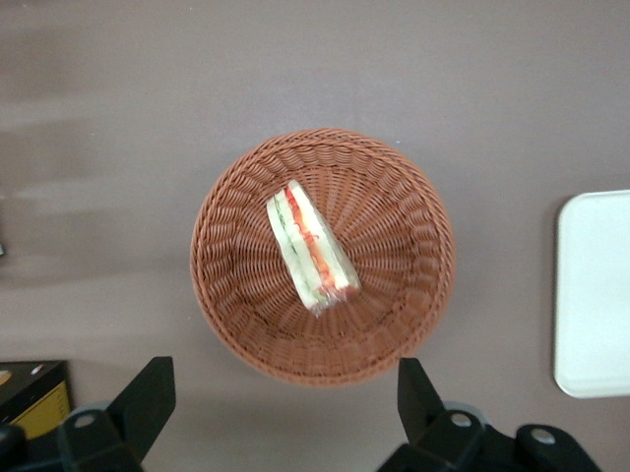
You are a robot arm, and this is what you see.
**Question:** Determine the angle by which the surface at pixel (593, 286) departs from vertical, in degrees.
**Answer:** roughly 90 degrees

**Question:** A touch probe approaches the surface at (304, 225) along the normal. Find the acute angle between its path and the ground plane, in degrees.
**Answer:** roughly 43 degrees

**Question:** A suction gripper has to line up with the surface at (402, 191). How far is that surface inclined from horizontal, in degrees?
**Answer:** roughly 64 degrees

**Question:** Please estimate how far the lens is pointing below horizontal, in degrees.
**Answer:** roughly 81 degrees

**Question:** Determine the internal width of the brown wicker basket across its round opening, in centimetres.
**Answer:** roughly 27.3cm

